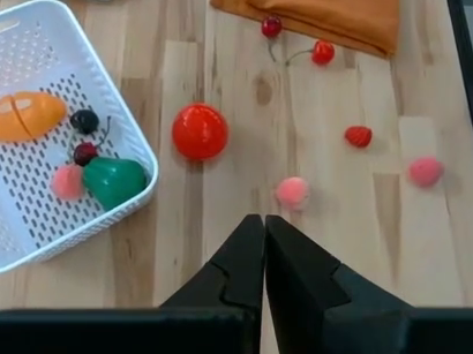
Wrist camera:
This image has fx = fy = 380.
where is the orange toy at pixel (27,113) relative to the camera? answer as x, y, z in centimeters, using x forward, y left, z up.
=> (33.8, 19.0, 5.1)
